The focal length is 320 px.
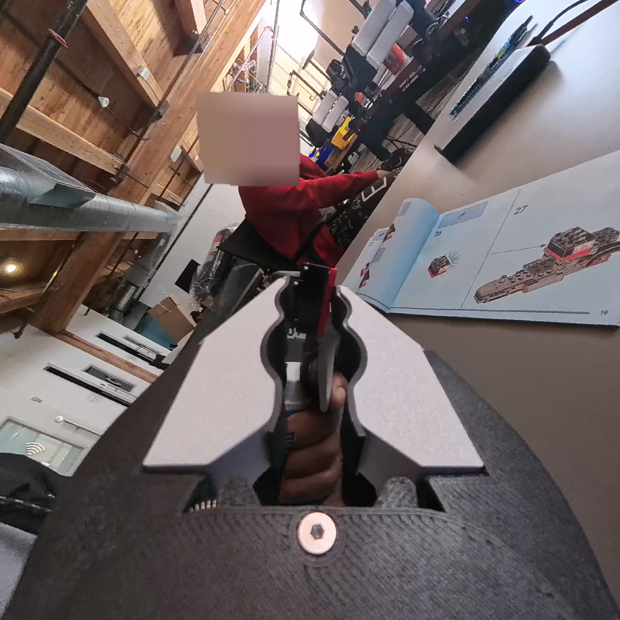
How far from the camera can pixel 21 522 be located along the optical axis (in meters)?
0.28

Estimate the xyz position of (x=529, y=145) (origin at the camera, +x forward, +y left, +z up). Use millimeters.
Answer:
(282, -197, 148)

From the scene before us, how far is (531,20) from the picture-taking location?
16.78 inches

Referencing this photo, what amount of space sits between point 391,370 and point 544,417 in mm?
117

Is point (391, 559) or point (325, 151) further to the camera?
point (325, 151)

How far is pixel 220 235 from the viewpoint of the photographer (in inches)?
69.48

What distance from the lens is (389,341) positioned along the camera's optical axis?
97 millimetres

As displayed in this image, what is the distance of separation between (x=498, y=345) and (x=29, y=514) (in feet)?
1.31

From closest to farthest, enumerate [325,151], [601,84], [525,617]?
[525,617] → [601,84] → [325,151]

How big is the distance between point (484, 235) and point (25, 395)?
5.35 metres

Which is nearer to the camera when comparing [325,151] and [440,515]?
[440,515]

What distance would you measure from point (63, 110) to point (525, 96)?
16.169 feet

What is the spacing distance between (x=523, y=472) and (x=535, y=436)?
0.11m

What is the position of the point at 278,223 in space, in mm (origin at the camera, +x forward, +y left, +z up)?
(1419, 135, 383)

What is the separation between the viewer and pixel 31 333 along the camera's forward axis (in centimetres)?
493.6

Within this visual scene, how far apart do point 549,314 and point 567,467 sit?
8.2 centimetres

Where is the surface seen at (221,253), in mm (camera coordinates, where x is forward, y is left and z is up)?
(1710, 466, 302)

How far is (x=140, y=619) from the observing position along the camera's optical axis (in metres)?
0.04

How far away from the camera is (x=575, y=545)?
5.2cm

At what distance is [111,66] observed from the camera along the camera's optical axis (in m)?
3.92

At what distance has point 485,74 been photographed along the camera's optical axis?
454 millimetres

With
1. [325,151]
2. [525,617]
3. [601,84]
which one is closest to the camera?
[525,617]
